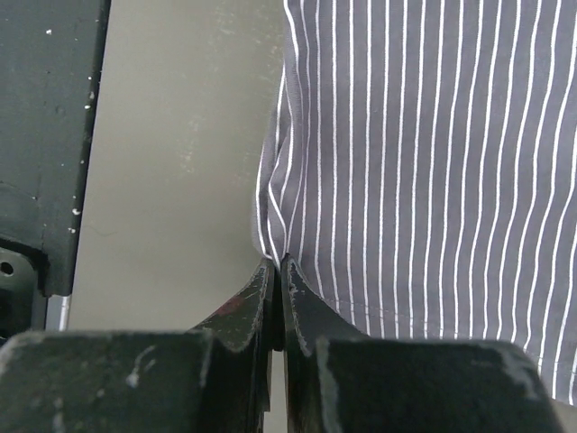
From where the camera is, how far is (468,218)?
15.4 cm

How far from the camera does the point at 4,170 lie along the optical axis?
161 millimetres

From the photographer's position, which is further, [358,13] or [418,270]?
[418,270]

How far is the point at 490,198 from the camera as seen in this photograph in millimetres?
150

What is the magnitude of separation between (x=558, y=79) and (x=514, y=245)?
0.07 m

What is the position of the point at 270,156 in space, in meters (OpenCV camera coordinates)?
(-0.008, -0.027, 0.153)

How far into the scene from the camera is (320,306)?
0.10 m

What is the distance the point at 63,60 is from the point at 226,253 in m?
0.11

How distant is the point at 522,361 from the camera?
3.4 cm

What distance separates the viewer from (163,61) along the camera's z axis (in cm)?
14.4

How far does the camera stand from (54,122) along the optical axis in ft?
0.51

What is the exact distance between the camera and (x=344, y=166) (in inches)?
6.02

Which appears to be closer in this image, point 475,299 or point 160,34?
point 160,34

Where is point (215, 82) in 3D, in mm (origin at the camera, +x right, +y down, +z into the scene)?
(-30, -56, 145)

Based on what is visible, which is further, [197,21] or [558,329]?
[558,329]

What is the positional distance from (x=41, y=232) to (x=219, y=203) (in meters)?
0.09

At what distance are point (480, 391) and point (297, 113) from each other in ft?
0.43
